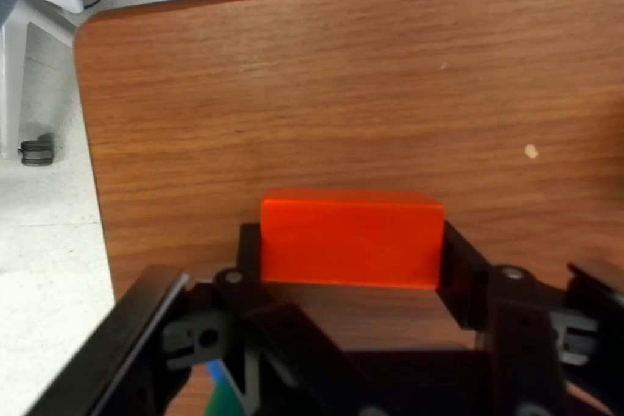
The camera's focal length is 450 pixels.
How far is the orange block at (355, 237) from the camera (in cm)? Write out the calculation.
Physical span ≈ 6.0 cm
Edge pixels: (260, 233), (443, 242)
Span in the image = √((443 - 260)² + (242 - 233)²) = 183 px
Depth = focal length × physical span / span in the image = 450 × 6.0 / 183 = 14.8 cm
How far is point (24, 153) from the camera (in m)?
0.967
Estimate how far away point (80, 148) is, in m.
1.012
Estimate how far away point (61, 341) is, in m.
1.093
